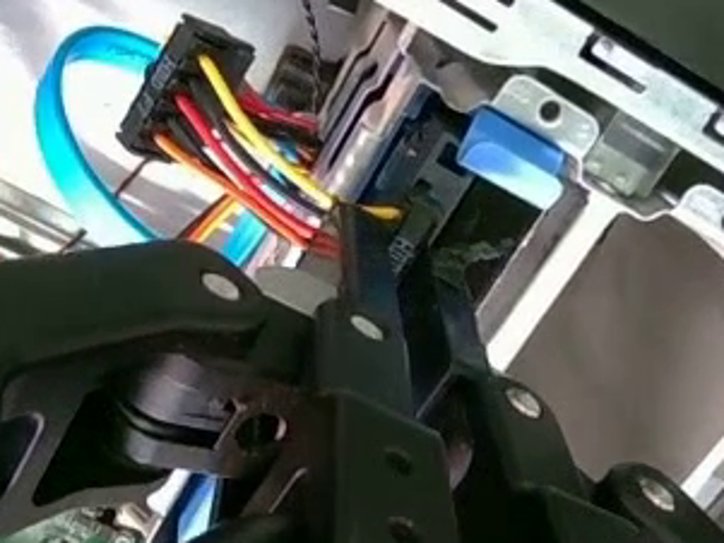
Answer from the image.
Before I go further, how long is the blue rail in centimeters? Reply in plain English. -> At full length, the blue rail measures close to 1.8 cm.
